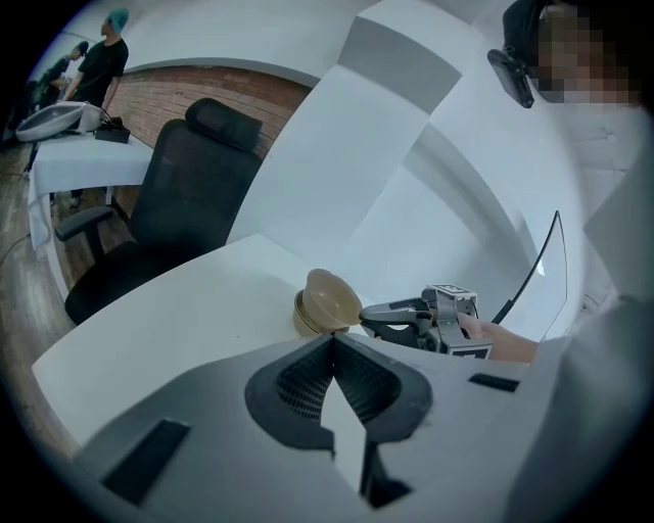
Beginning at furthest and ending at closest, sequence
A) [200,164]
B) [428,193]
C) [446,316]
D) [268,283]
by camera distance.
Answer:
[428,193], [200,164], [268,283], [446,316]

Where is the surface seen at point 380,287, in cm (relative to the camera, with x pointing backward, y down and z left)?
(-75.5, 14.3, -27.1)

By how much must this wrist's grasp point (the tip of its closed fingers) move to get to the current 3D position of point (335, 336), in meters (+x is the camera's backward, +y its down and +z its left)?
(0.011, -0.001, 0.002)

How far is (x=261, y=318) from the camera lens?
243 mm

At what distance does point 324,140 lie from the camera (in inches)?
17.06

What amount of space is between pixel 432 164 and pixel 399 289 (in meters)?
0.64

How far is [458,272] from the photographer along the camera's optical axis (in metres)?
0.70

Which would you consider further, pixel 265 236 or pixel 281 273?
pixel 265 236

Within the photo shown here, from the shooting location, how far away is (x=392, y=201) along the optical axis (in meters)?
0.64

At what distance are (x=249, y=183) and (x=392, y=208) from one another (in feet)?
2.08

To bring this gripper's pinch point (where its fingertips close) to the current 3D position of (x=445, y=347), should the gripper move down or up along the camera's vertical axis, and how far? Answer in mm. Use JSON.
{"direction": "down", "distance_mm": 43}

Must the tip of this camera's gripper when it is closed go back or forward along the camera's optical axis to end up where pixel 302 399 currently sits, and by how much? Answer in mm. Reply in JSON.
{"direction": "back", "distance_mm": 40}

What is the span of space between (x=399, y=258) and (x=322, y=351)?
2.338 feet

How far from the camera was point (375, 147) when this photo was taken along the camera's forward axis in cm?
43.0

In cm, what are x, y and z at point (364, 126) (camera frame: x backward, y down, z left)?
(-40.9, -44.2, -12.2)

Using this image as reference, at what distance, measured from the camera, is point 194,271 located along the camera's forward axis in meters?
0.23

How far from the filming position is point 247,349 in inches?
7.15

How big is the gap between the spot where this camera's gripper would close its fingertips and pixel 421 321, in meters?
0.15

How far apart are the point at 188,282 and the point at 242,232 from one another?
37.5 centimetres

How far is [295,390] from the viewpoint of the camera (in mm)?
66

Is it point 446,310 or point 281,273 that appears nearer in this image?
point 446,310

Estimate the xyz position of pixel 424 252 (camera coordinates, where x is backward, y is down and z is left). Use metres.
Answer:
(-0.690, -0.033, -0.481)

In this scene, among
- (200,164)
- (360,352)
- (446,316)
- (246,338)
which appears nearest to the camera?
(360,352)

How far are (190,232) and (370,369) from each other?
0.76 meters

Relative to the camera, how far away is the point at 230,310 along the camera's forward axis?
8.55 inches

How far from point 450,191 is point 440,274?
16.79 inches

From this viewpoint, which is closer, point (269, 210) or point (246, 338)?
point (246, 338)
